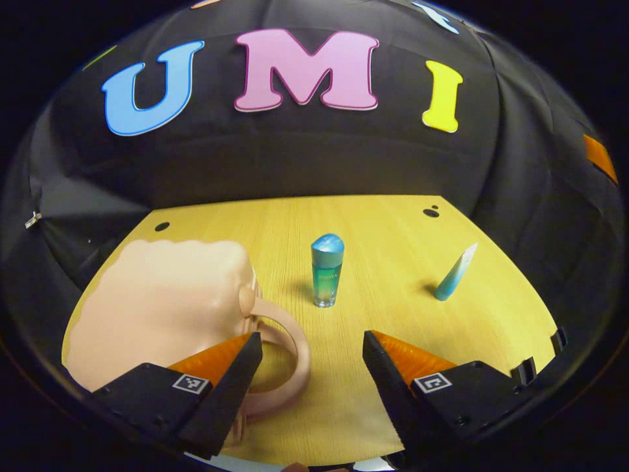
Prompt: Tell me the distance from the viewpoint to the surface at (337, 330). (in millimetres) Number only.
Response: 291

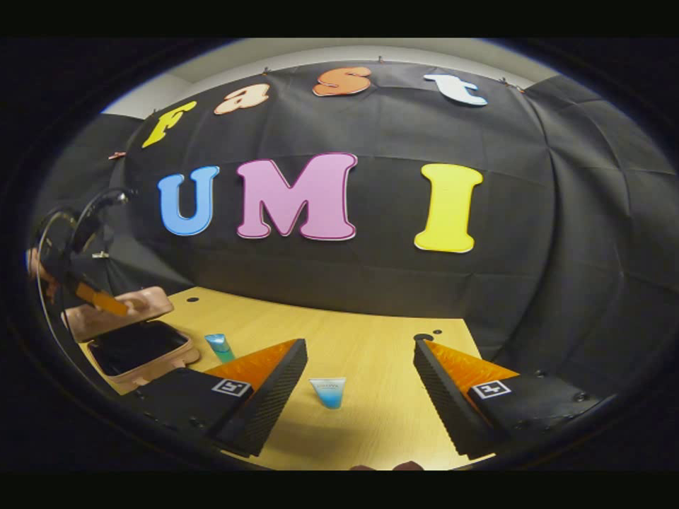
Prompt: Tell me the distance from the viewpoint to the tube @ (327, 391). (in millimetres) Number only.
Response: 252

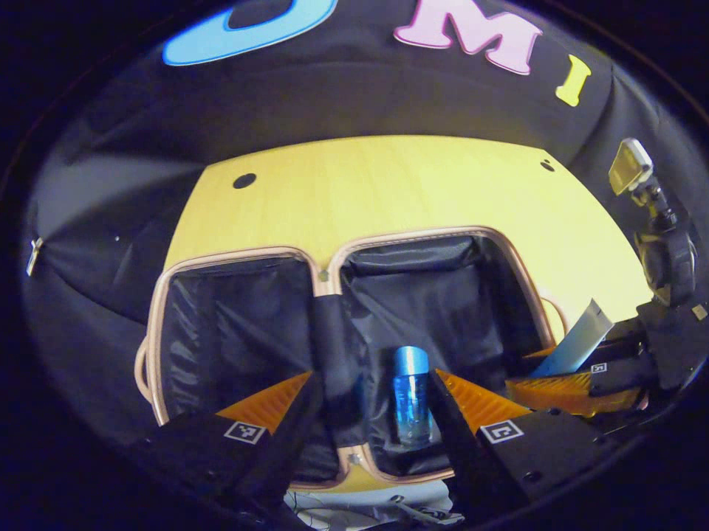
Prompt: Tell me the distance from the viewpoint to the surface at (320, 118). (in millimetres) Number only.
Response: 397

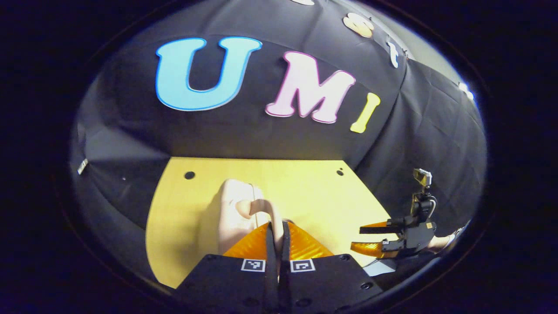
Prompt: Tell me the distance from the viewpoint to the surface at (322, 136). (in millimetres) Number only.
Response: 710

